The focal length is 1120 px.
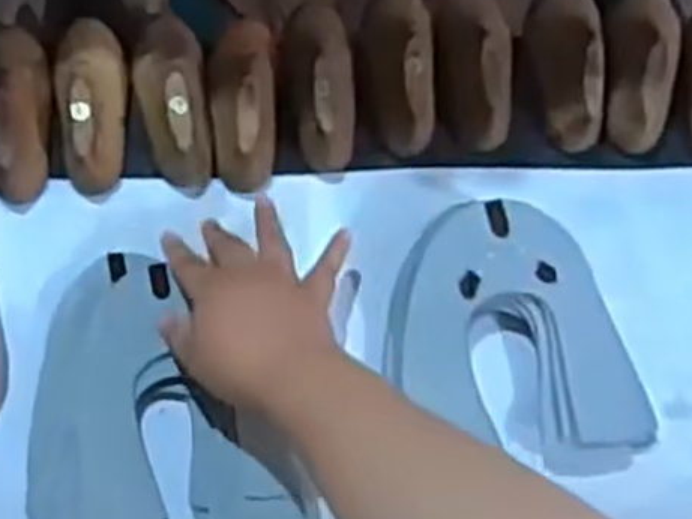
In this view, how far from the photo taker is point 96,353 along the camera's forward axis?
0.705 m

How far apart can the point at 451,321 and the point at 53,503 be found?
0.907ft

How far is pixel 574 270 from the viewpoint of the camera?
0.751 meters

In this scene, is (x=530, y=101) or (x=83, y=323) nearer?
(x=83, y=323)

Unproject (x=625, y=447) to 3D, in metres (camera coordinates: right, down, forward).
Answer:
(0.175, 0.120, 0.739)

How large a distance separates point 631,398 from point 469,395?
0.104 meters

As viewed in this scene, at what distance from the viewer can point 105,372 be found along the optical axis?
2.304 ft

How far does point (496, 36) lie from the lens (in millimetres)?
796

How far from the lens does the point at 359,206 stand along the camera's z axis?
0.790m

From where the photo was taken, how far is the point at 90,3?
0.980 m

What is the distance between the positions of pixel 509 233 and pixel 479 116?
97mm

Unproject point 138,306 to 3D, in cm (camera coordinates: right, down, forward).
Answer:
(-13.5, 3.1, 72.4)

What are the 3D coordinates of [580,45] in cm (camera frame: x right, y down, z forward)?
(15.7, -14.5, 80.3)

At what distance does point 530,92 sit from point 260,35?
197 millimetres

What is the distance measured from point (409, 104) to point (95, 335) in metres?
0.263

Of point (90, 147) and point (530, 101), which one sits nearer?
point (90, 147)

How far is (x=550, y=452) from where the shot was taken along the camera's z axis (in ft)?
2.391

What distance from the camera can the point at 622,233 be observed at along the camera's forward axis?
0.786 metres

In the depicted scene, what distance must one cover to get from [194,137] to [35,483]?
25.6 centimetres

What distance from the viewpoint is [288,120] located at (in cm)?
79.8
